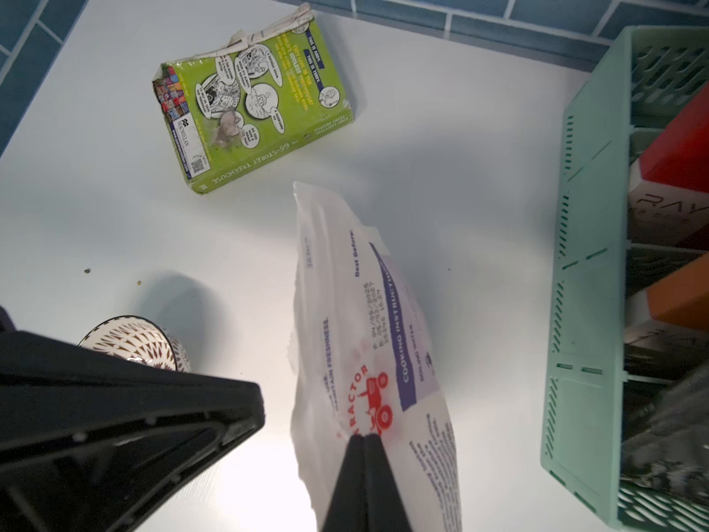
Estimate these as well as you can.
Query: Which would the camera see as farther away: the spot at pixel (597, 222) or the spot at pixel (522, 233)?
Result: The spot at pixel (522, 233).
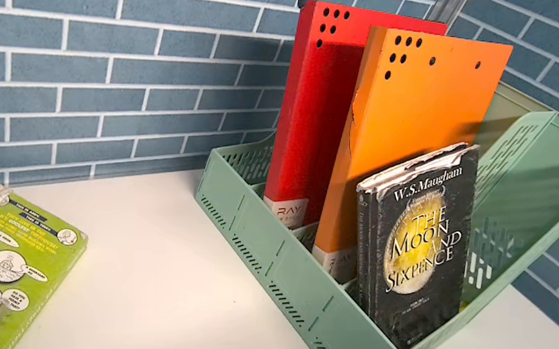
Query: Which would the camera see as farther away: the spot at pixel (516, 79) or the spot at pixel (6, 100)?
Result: The spot at pixel (516, 79).
